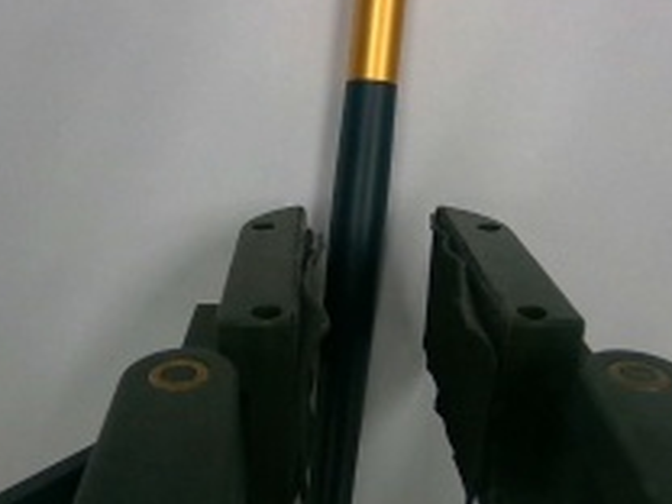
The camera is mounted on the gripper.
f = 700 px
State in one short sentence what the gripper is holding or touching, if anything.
The gripper isn't clearly holding anything; its jaws are open around a dark rod with a gold-coloured section.
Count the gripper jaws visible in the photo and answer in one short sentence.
There are two gripper jaws visible.
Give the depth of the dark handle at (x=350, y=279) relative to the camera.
9.8 centimetres
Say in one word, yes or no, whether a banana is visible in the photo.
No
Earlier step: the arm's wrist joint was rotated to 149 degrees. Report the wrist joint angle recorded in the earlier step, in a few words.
149 degrees
